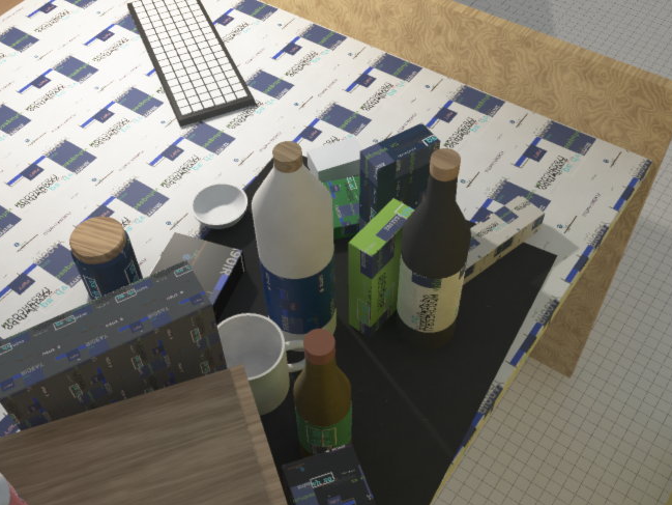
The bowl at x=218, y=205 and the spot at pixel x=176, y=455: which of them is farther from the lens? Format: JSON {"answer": "bowl at x=218, y=205"}
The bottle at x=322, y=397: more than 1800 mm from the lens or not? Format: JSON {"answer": false}
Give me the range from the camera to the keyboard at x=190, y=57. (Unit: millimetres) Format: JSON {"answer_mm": 1378}
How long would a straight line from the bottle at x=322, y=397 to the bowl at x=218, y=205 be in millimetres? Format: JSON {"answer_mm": 460}
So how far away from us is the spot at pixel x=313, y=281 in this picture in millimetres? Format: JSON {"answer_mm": 915}
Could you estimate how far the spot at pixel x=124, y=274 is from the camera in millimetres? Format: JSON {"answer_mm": 1033}
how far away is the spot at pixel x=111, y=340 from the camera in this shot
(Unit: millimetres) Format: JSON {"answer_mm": 692}
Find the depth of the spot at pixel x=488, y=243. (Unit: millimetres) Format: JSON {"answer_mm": 1083}
